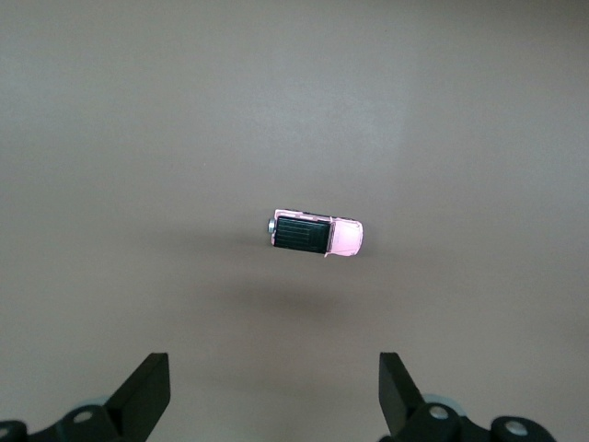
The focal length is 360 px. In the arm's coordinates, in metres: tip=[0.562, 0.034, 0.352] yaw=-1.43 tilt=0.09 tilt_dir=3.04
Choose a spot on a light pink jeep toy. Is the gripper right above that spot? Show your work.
Light pink jeep toy: at (297, 230)
Going straight down, the gripper lands at: (294, 231)
Error right in the picture ≈ 0.004 m
Error up in the picture ≈ 0.000 m
Picture right, in the arm's axes = (cos(yaw), sin(yaw)) = (cos(-1.43), sin(-1.43)) = (0.140, -0.990)
Picture up, in the arm's axes = (-sin(yaw), cos(yaw)) = (0.990, 0.140)
Move = error right · picture right + error up · picture up = 0.004 · (0.140, -0.990) + 0.000 · (0.990, 0.140) = (0.001, -0.004) m
New position = tip + move = (0.562, 0.034) + (0.001, -0.004) = (0.563, 0.030) m
Length of the move = √(0.001² + (-0.004)²) = 0.004 m
Lined up (within 0.02 m)? 0.004 < 0.02, so yes
